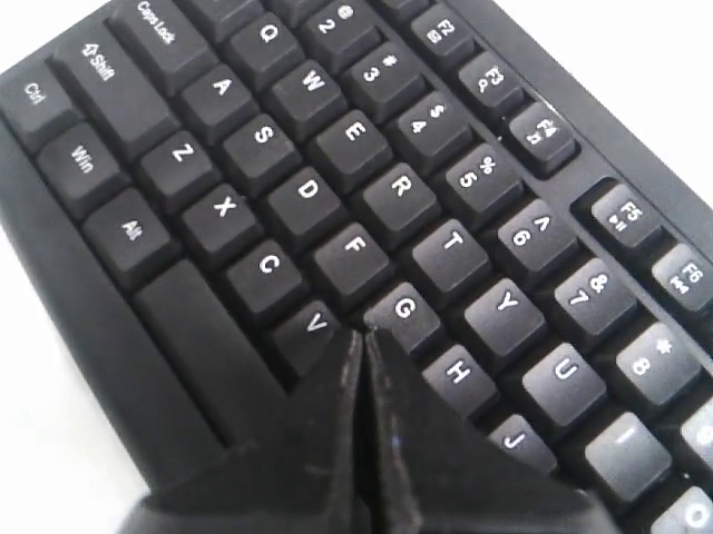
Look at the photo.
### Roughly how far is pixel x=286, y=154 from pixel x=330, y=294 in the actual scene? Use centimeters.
3.7 centimeters.

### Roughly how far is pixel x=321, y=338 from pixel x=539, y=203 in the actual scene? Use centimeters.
6.1 centimeters.

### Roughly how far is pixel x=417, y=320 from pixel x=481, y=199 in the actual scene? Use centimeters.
3.4 centimeters.

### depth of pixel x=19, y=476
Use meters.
0.138 meters.

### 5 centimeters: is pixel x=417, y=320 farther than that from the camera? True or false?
True.

